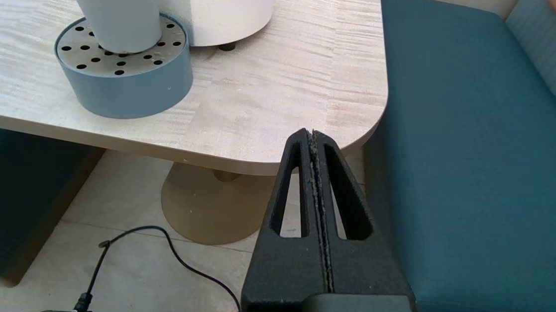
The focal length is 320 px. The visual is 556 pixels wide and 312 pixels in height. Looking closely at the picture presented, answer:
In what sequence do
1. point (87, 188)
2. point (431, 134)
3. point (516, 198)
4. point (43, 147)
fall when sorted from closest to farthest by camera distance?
point (516, 198) < point (431, 134) < point (43, 147) < point (87, 188)

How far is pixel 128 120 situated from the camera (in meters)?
0.309

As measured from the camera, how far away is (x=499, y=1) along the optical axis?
1205 millimetres

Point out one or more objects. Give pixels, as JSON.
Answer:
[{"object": "cable", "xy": [167, 235]}]

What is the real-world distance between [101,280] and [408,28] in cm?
124.4

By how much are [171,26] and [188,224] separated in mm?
771

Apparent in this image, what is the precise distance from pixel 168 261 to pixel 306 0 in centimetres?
80.2

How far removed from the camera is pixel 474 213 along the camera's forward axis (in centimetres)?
63.4

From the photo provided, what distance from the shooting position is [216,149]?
0.970 feet

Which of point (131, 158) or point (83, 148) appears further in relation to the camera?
point (131, 158)

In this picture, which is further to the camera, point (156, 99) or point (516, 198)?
point (516, 198)

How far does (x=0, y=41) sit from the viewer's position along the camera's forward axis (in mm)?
372

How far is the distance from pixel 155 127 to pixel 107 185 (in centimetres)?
92.1

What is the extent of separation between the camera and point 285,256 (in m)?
0.079

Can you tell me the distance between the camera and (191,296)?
89.0cm

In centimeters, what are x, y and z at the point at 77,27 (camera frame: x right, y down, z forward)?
(-20.1, -12.9, 31.9)

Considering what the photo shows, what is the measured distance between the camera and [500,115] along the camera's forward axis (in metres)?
0.832

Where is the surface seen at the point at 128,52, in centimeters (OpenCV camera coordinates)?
(-14.1, -9.7, 30.1)
